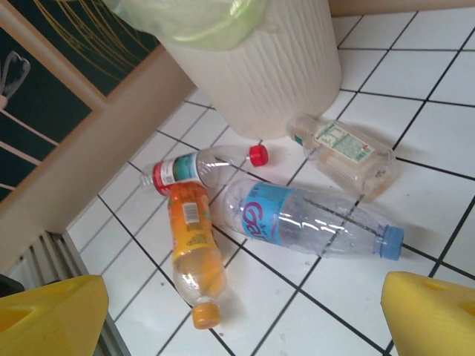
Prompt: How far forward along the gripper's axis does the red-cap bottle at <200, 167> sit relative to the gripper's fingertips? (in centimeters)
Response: Approx. 33.9 cm.

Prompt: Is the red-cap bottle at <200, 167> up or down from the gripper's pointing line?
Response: Down.

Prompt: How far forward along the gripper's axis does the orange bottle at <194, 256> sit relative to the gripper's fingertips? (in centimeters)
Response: Approx. 20.4 cm.

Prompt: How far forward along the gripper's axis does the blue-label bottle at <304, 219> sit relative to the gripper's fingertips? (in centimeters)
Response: Approx. 18.9 cm.

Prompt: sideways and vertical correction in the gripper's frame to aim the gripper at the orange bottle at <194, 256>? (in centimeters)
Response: 5.3 cm to the left, 16.3 cm down.

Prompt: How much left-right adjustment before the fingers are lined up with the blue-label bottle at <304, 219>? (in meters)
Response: 0.068 m to the right.

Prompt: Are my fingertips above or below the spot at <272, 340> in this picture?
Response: Above.

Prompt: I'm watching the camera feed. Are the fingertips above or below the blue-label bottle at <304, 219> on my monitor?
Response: Below.

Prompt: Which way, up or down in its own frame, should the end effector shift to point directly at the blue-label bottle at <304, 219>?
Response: Down.

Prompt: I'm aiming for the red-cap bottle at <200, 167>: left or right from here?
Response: Left.

